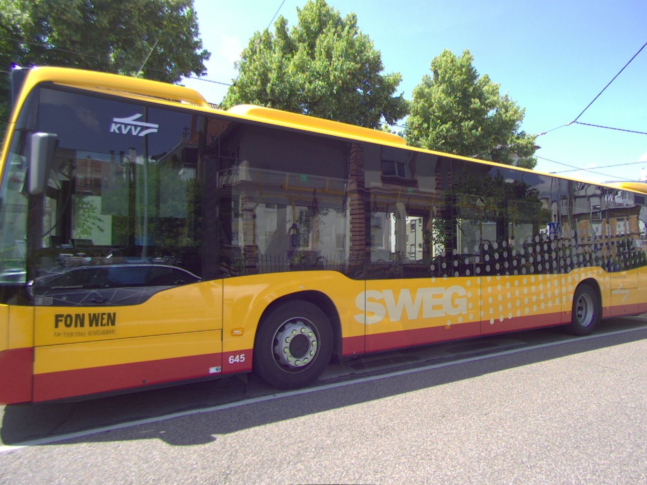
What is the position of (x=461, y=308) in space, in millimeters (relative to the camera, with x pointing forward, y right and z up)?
(5592, 1954, -905)

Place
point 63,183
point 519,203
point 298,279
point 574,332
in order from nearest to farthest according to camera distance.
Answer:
1. point 298,279
2. point 63,183
3. point 574,332
4. point 519,203

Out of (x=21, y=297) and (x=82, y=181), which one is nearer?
(x=21, y=297)

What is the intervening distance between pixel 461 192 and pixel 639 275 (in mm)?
4953

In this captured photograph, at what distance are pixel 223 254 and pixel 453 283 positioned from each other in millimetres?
3235

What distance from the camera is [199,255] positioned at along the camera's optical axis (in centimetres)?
387

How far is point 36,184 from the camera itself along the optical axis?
123 inches

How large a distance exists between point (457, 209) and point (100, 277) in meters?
7.39

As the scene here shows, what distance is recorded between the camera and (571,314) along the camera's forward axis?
7.00 m

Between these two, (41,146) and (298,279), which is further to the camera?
(298,279)

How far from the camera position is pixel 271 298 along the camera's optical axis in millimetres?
4267

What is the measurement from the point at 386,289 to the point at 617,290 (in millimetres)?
5941

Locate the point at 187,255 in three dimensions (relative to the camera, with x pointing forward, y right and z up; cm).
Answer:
(383, -130, -12)

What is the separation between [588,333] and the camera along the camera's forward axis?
6.88 m

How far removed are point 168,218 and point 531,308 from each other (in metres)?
5.63

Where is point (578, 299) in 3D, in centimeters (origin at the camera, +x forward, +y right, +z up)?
(754, 492, -106)

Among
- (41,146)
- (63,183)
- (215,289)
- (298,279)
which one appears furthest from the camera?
(63,183)

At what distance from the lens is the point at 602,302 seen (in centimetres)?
759

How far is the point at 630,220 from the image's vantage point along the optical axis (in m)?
8.60

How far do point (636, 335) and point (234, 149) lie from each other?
732 cm

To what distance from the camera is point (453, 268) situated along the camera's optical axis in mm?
5653

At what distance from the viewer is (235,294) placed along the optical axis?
13.0ft

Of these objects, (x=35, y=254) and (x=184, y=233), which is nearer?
(x=35, y=254)
